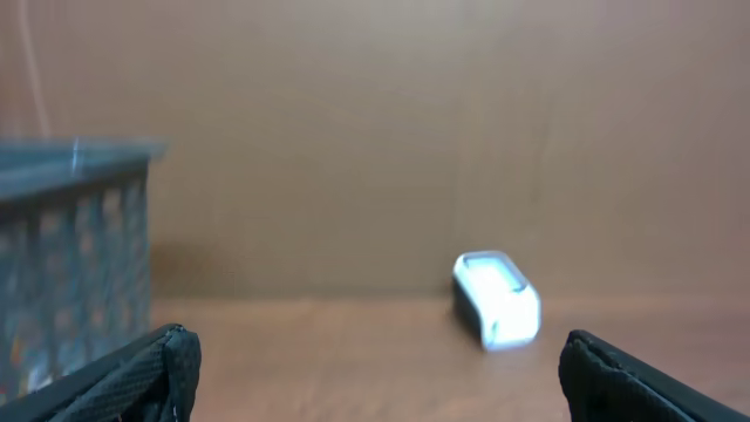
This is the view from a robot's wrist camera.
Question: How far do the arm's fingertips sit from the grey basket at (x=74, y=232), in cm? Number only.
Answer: 28.8

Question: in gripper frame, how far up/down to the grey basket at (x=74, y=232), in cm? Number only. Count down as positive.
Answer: 6.4

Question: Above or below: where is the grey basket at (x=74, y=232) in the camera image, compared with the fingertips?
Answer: above

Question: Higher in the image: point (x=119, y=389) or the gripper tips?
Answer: the gripper tips

